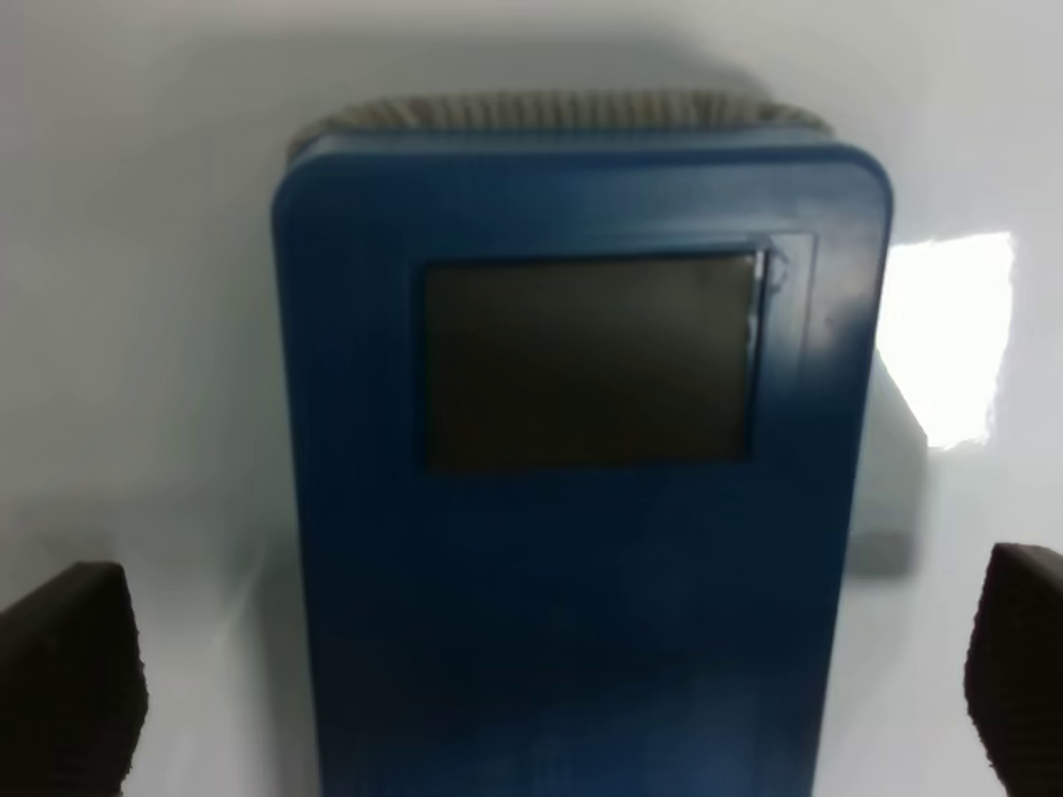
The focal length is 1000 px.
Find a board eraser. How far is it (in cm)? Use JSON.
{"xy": [582, 482], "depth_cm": 9.7}
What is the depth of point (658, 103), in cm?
10.0
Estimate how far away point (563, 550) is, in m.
0.100
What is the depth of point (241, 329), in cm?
10.8
